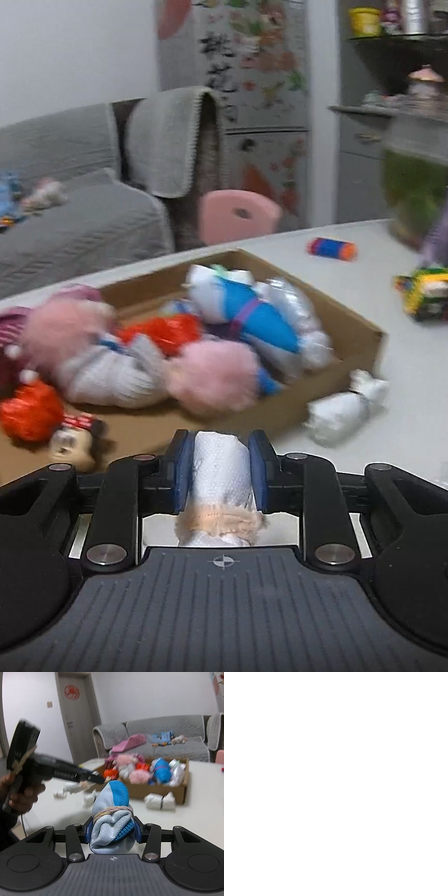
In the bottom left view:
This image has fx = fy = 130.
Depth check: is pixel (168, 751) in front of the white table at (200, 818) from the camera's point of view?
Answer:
No.
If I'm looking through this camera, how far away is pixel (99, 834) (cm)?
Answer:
10.7 cm.
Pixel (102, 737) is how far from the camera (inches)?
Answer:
60.7 in.
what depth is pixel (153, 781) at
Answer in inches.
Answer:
12.7 in.
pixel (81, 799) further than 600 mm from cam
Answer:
No.
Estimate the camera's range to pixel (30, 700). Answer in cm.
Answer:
114.5 cm.
